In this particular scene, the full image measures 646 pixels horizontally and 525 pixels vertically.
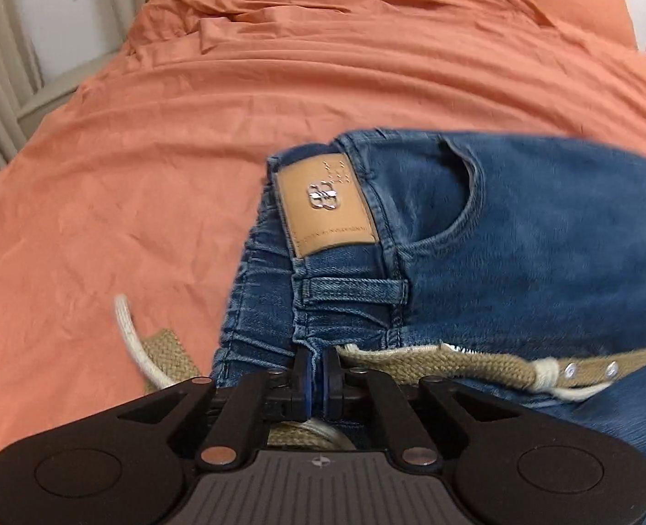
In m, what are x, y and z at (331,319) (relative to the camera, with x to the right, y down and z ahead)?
(0.004, 0.025, 0.148)

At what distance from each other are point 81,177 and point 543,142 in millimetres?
377

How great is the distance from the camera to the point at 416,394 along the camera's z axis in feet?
0.30

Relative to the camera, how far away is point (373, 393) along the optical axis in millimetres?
89

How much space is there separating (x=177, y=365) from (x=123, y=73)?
0.49 metres

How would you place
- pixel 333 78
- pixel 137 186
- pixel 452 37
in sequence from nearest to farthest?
pixel 137 186, pixel 333 78, pixel 452 37

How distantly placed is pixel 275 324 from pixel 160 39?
0.73m

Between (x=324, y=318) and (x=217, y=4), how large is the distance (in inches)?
27.62

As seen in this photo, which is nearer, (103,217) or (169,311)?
(169,311)

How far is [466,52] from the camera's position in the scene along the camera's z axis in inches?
13.94

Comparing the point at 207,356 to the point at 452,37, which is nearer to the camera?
the point at 207,356

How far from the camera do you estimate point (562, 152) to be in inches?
8.79

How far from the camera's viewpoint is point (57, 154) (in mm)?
249

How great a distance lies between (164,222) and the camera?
18.8cm

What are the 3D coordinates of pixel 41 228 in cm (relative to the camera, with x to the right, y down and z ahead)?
(-20.4, -2.7, 18.3)

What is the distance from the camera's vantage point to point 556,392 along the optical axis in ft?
0.40

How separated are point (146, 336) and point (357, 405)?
0.356 ft

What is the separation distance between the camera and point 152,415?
2.91 inches

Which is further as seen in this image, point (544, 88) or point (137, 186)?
point (544, 88)

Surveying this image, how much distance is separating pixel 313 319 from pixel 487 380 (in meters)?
0.08

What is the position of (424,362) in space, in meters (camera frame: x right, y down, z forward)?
(0.040, 0.039, 0.126)

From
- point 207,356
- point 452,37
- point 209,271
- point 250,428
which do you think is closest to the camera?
point 250,428

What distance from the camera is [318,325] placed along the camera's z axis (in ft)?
0.48
